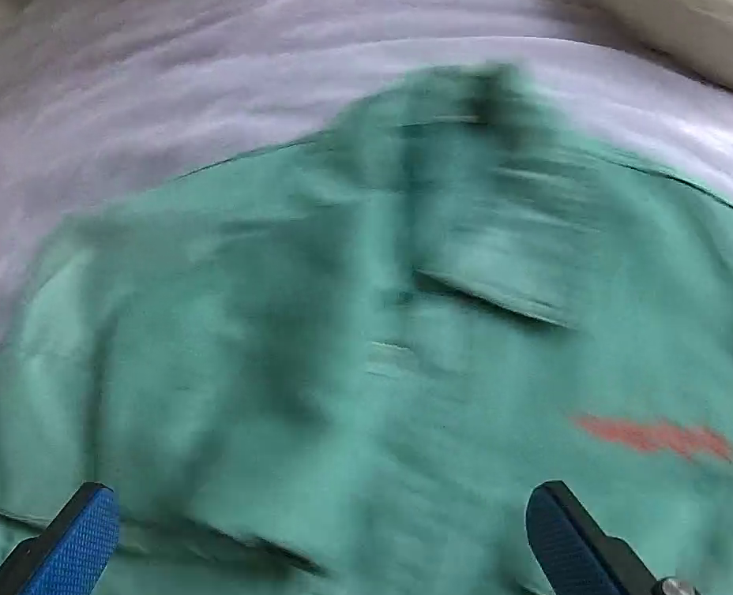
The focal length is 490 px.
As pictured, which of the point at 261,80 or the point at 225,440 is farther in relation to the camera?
the point at 261,80

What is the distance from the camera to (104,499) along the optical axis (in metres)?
0.096

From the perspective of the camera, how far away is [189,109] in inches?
14.58

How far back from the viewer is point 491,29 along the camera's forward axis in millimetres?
378

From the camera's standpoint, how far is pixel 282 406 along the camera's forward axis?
191 mm

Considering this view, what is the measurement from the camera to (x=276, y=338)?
21.0cm

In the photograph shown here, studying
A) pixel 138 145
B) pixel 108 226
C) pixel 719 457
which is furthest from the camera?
pixel 138 145

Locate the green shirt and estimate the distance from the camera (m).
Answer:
(413,442), 0.175 m

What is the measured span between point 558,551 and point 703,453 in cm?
11.7

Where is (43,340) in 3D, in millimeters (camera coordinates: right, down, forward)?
(-188, 21, 240)

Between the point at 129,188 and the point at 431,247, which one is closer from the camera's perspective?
the point at 431,247

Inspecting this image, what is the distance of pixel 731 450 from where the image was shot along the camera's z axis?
0.151 m

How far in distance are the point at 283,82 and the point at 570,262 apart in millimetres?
272

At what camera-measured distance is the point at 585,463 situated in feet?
0.538

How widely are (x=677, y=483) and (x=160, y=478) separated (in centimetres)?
21.4

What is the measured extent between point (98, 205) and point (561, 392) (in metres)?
0.327

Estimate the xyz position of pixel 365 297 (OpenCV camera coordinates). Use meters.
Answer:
(-0.001, 0.000, 0.214)

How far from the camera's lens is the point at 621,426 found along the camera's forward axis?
0.550ft
